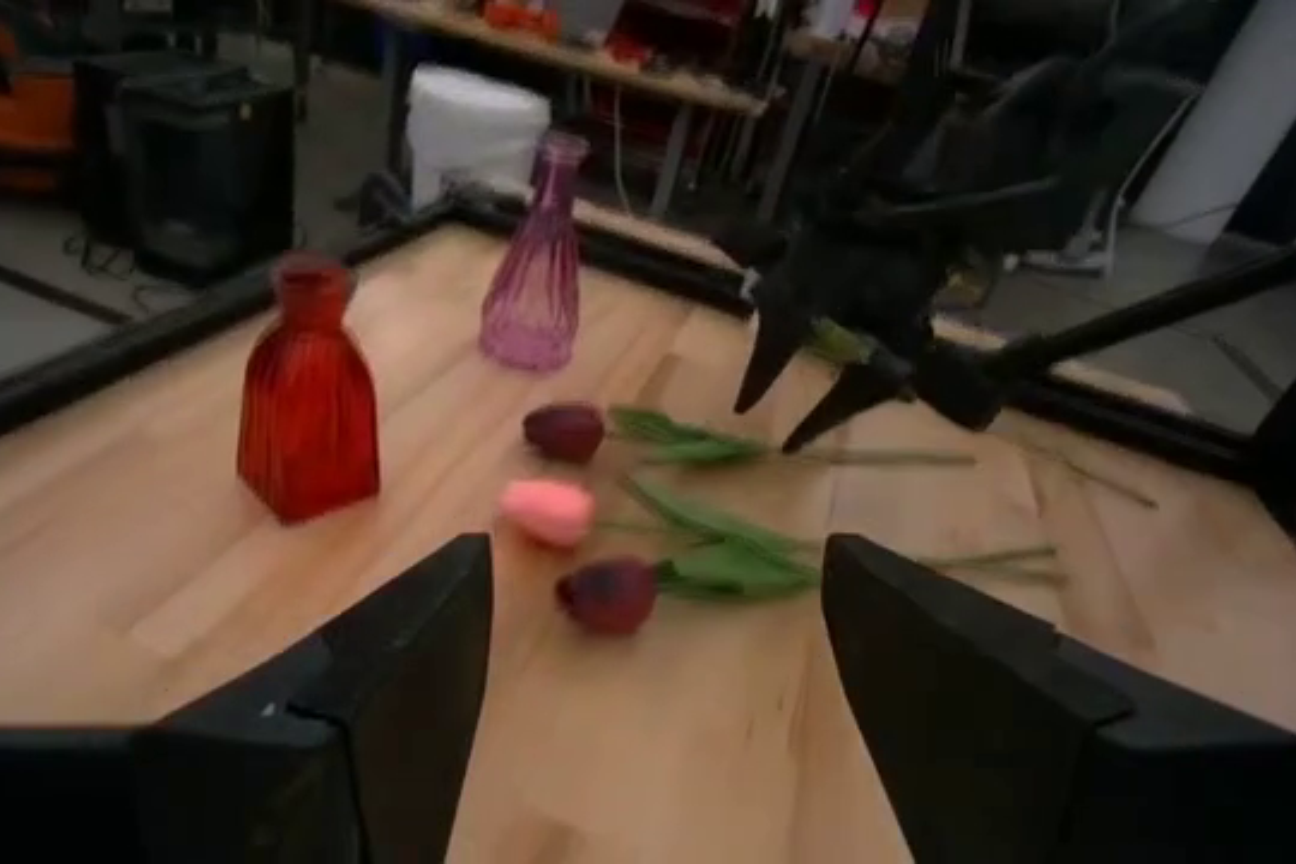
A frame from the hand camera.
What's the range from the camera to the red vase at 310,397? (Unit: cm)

33.2

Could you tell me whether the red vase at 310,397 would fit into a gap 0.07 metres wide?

yes

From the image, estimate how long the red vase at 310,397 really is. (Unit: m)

0.119

